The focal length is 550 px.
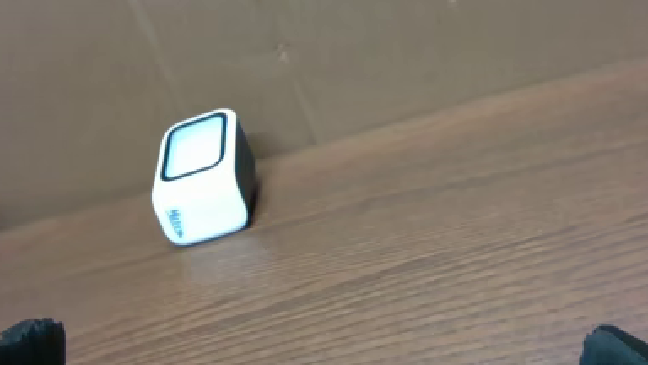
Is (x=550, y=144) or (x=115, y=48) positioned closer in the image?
(x=550, y=144)

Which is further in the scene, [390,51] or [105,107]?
[105,107]

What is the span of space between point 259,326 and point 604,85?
402mm

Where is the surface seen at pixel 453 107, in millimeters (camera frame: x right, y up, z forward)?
(144, 84, 609)

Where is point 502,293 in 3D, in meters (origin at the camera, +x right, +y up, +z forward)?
(0.113, -0.070, 0.351)

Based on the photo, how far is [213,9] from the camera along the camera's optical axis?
59.3 centimetres

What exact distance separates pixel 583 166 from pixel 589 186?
0.029 meters

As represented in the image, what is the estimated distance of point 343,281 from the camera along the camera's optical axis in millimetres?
417

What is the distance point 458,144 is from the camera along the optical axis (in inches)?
21.01

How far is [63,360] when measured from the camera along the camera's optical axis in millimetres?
102

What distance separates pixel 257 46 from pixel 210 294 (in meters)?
0.286

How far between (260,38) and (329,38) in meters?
0.078

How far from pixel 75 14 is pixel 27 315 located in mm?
334

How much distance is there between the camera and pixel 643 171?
40.1 centimetres

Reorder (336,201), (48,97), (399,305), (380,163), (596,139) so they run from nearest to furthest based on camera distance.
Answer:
(399,305), (596,139), (336,201), (380,163), (48,97)

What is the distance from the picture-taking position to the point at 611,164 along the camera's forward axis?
42.2 centimetres

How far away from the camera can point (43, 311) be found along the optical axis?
0.542 metres

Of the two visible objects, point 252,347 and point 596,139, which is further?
point 596,139

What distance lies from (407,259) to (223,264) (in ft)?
0.577

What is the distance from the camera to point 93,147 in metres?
0.715

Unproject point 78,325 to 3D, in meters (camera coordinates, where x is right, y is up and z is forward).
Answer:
(-0.222, -0.128, 0.500)

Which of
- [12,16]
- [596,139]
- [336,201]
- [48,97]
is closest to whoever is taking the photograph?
[596,139]

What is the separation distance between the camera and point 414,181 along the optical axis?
1.654ft
